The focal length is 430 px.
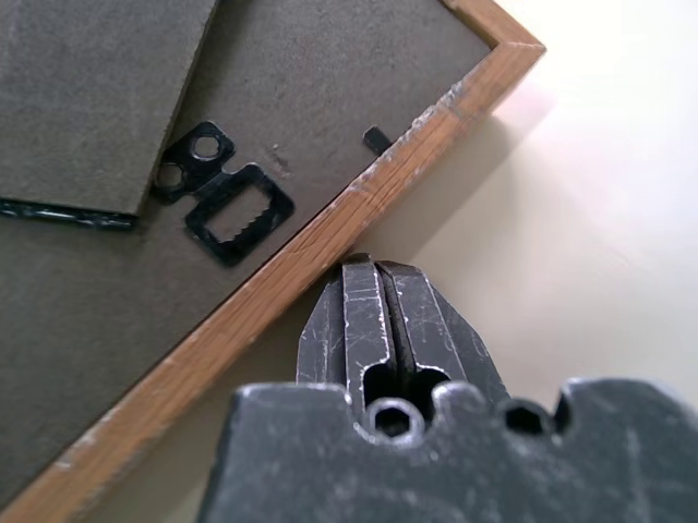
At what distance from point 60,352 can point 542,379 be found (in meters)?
0.111

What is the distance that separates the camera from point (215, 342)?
3.45 inches

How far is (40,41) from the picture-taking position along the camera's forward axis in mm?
97

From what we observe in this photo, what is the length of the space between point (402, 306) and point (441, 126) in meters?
0.051

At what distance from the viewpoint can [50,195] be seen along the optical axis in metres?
0.091

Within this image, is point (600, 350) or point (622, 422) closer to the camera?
point (622, 422)

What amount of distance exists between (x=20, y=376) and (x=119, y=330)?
2.0 cm

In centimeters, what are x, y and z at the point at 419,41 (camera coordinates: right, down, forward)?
(2.0, -5.7, 11.2)

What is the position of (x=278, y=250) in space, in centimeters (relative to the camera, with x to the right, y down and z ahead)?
(-1.4, -0.2, 9.7)

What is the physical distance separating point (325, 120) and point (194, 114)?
31mm

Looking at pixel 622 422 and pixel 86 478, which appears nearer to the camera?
pixel 622 422

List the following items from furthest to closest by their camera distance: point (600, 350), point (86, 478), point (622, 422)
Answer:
point (600, 350) > point (86, 478) > point (622, 422)

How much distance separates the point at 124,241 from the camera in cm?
9.4

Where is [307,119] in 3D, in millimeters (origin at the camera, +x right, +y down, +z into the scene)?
(-9, -35, 105)

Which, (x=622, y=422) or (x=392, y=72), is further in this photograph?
(x=392, y=72)

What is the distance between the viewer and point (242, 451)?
4.4 cm

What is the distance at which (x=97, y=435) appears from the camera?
0.083m

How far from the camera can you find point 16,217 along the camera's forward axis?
0.091 metres

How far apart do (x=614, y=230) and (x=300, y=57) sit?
97 millimetres

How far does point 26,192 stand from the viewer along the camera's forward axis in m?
0.091

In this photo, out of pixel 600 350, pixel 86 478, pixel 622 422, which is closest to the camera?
pixel 622 422

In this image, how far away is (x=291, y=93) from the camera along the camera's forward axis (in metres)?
0.106

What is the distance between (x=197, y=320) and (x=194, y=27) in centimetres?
7.0
